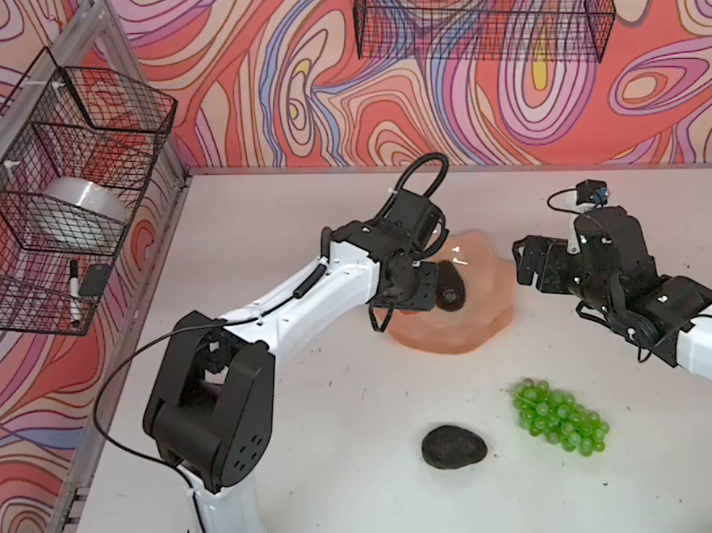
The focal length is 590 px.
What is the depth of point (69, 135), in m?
0.767
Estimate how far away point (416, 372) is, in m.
0.937
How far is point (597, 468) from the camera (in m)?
0.857
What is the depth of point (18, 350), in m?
0.795
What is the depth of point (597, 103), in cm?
117.0
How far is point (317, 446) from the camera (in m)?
0.874
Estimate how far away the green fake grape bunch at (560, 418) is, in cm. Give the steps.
Real size ≈ 14.9 cm
Opposite edges: (512, 394), (608, 442)
Size in the image = sqrt((608 - 512)^2 + (442 - 394)^2) = 107 px
Distance from the camera = focal length * real size / size in the image = 590 * 14.9 / 107 = 82.2 cm
